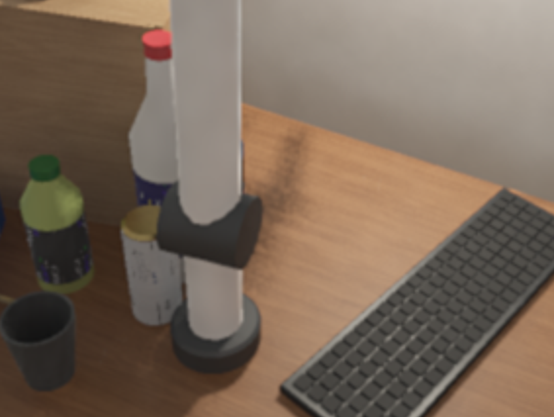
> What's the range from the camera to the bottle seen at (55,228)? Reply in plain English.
The bottle seen at (55,228) appears at a camera distance of 89.6 cm.
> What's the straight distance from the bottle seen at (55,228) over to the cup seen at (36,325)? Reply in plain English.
Measured in 3D, the distance from the bottle seen at (55,228) to the cup seen at (36,325) is 10.1 cm.
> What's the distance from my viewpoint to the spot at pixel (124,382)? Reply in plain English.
Looking through the camera, the spot at pixel (124,382) is about 87.1 cm away.
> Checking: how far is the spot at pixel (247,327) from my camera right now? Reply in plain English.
The scene depth at the spot at pixel (247,327) is 87.7 cm.
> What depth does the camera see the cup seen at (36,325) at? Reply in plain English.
Measured from the camera, the cup seen at (36,325) is 87.0 cm away.
